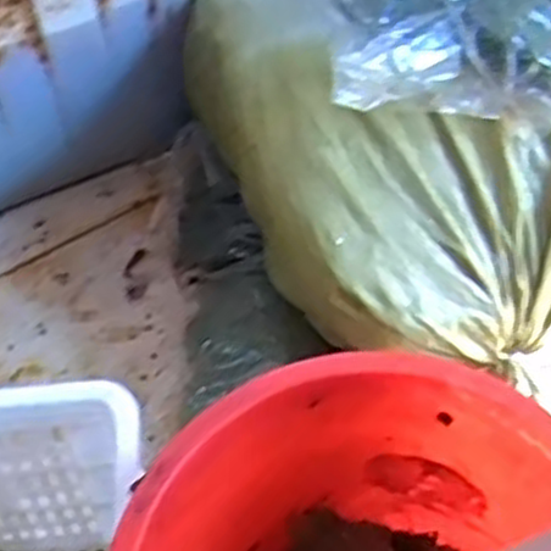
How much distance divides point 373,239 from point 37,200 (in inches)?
21.45

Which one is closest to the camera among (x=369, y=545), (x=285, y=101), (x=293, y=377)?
(x=293, y=377)

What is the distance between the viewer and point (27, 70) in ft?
3.350

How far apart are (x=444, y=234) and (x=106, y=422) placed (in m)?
0.374

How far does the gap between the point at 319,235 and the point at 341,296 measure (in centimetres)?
6.2

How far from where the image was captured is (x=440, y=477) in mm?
777

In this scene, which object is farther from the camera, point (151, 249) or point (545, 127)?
point (151, 249)

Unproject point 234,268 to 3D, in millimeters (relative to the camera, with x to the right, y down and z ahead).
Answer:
(-49, -9, 1113)

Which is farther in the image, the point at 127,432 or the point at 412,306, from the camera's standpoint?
the point at 412,306

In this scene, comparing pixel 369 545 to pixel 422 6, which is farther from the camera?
pixel 422 6

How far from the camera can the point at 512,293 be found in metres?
0.916

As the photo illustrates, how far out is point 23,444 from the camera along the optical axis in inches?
30.81

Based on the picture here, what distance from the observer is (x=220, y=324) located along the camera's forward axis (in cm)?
102.4

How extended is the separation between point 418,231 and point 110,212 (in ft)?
1.556

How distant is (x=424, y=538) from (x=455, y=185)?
0.338m

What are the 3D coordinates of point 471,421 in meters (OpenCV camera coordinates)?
(0.150, 0.111, 0.707)

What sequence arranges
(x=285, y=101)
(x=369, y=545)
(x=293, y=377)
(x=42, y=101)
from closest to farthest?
(x=293, y=377) → (x=369, y=545) → (x=285, y=101) → (x=42, y=101)

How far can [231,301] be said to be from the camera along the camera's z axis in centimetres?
102.9

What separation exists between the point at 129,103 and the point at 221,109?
0.204 metres

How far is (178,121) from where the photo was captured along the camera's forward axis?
122.5 cm

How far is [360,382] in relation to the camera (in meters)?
0.692

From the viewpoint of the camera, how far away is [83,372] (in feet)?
3.534

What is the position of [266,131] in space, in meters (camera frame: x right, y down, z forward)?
(-0.009, -0.145, 0.913)
